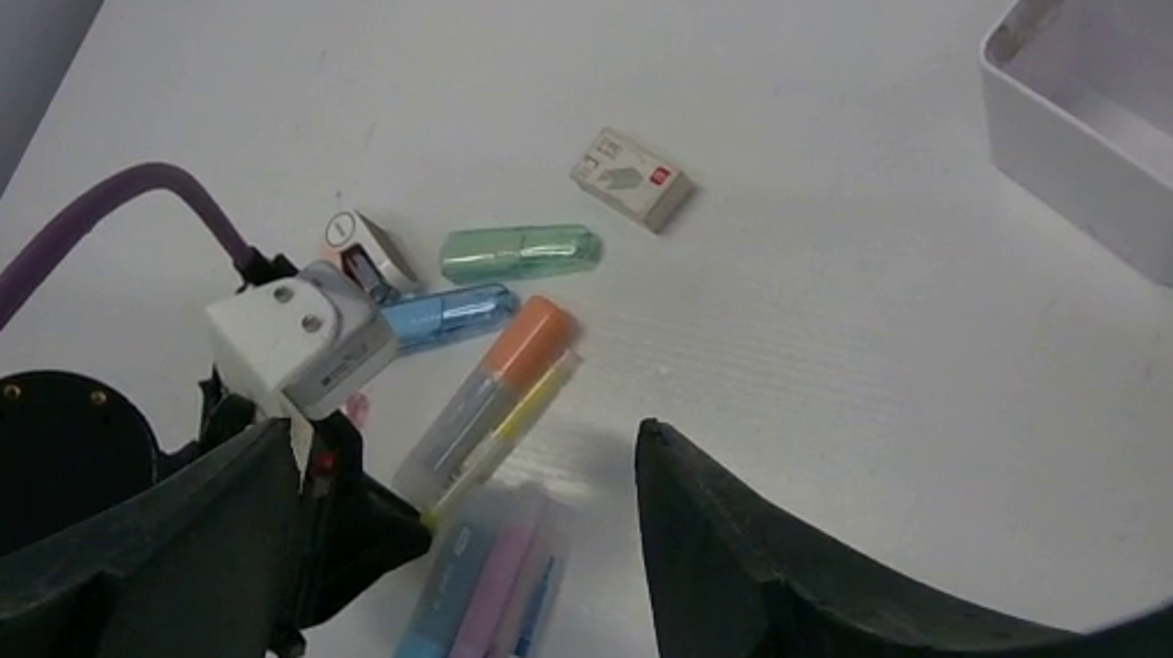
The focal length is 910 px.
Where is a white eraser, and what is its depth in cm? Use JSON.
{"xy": [619, 172], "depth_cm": 43.8}
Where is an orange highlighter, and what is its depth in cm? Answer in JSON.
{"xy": [536, 338], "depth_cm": 42.7}
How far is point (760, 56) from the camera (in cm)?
44.1
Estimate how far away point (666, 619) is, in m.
0.121
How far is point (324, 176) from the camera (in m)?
0.561
